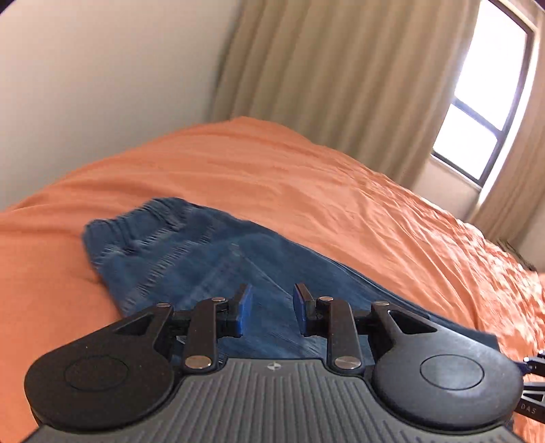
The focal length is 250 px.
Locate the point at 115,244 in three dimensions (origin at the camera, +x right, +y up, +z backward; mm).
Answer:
(-170, -16, -238)

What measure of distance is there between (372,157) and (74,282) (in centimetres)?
151.5

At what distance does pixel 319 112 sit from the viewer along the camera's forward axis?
1.370m

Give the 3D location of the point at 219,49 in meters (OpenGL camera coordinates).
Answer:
(-0.323, 1.079, -1.241)

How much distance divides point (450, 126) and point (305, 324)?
1888mm

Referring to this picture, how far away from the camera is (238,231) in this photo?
1.020 ft

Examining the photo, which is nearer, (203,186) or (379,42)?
(203,186)

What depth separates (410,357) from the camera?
0.189 ft

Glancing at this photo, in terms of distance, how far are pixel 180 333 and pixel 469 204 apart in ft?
6.445

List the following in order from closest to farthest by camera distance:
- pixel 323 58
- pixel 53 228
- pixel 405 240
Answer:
1. pixel 53 228
2. pixel 405 240
3. pixel 323 58

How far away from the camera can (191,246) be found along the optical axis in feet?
0.889

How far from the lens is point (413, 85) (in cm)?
111.8

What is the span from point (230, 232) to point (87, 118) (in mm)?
820

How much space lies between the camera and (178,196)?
36.5 cm

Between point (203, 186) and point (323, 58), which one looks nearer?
point (203, 186)

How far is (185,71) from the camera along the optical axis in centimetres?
108.0

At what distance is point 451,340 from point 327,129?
1484mm

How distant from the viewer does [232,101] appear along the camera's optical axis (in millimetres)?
1480

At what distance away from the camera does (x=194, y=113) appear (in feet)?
4.484

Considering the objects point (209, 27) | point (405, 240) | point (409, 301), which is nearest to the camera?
point (409, 301)

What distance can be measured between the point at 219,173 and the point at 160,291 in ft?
0.957

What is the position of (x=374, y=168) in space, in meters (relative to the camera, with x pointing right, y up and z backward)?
(0.613, 0.363, -1.436)

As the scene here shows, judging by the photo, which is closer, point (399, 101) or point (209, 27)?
point (209, 27)
